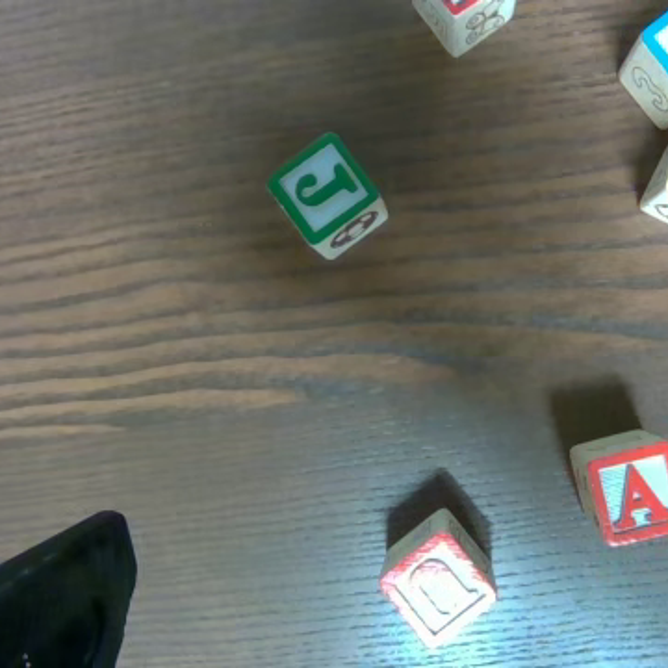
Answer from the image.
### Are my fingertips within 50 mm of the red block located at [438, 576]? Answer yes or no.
No

